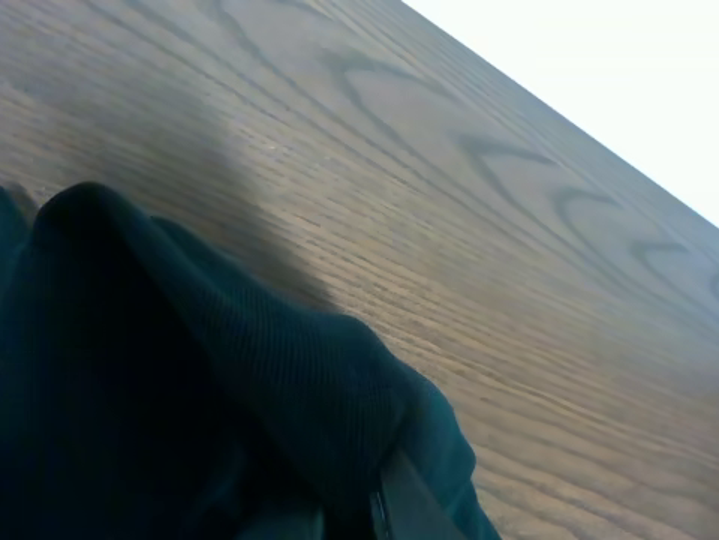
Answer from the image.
1. I wonder if point 408,299 is further away from the camera than point 553,23. Yes or no?
no
2. Please compare point 487,375 and point 279,201 and say which is nearer to the camera.
Point 279,201 is in front.
3. Determine whether point 529,39 is positioned at a distance of less than 20 cm from the camera. Yes or no?
no
